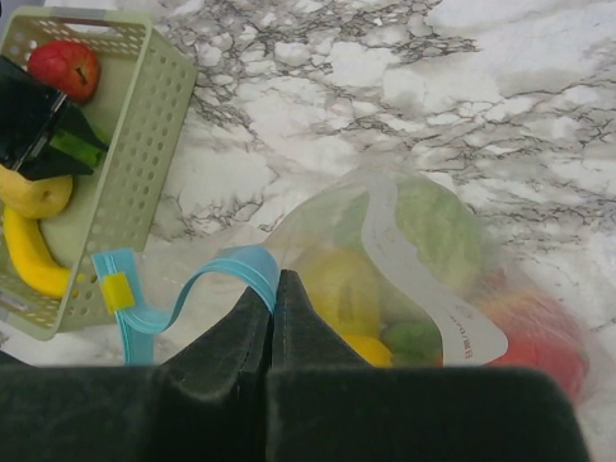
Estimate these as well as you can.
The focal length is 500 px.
Query: Which is nearer to us in this shot, the spot at pixel x=292, y=24 or the spot at pixel x=512, y=274? Use a full sentence.
Result: Comparing the spot at pixel x=292, y=24 and the spot at pixel x=512, y=274, the smaller distance from the camera belongs to the spot at pixel x=512, y=274.
Query: Which is nearer to us in this shot, the spot at pixel x=38, y=99 or the spot at pixel x=231, y=349? Use a full sentence.
Result: Comparing the spot at pixel x=38, y=99 and the spot at pixel x=231, y=349, the smaller distance from the camera belongs to the spot at pixel x=231, y=349.
Query: Which is nearer to us in this shot, the spot at pixel x=432, y=4 or the spot at pixel x=248, y=361? Use a full sentence.
Result: Comparing the spot at pixel x=432, y=4 and the spot at pixel x=248, y=361, the smaller distance from the camera belongs to the spot at pixel x=248, y=361.
Query: Quick sanity check: the spot at pixel x=609, y=391 more than 50 centimeters out from the camera? Yes or no?
Result: no
Query: How far off is the spot at pixel x=38, y=99 from the spot at pixel x=248, y=361? (Unit: centimeters) Use a full sentence.
Result: The spot at pixel x=248, y=361 and the spot at pixel x=38, y=99 sit about 41.6 centimeters from each other.
